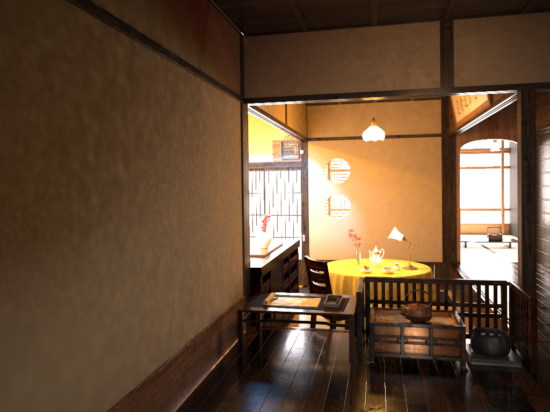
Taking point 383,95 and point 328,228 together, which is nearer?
point 383,95

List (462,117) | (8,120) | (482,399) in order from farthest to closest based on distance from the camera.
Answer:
(462,117), (482,399), (8,120)

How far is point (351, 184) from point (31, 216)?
21.7 ft

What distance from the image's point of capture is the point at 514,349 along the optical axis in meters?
3.63

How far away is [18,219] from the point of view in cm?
156

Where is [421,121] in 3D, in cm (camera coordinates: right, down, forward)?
(234, -113, 762)

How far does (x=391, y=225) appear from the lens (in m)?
7.75

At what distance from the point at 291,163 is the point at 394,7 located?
462 cm

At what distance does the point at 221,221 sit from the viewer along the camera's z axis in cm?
360

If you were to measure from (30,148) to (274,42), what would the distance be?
2.91m

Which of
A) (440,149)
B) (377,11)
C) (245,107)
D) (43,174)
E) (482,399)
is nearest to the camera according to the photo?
(43,174)

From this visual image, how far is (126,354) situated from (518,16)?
3693 mm

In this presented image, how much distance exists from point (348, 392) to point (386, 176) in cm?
524

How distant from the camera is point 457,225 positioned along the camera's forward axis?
7.54m

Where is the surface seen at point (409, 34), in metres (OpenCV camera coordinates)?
(1.10, -1.30, 3.91)

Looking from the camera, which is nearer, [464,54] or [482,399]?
[482,399]

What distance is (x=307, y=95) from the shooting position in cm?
409

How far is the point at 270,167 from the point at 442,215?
9.58 feet

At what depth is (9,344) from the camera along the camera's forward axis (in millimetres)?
1520

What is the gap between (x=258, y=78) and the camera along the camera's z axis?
13.7 feet

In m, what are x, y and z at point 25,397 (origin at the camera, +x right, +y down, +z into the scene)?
(-0.83, 0.69, 1.59)

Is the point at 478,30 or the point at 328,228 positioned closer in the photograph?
the point at 478,30

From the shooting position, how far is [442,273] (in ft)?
24.9
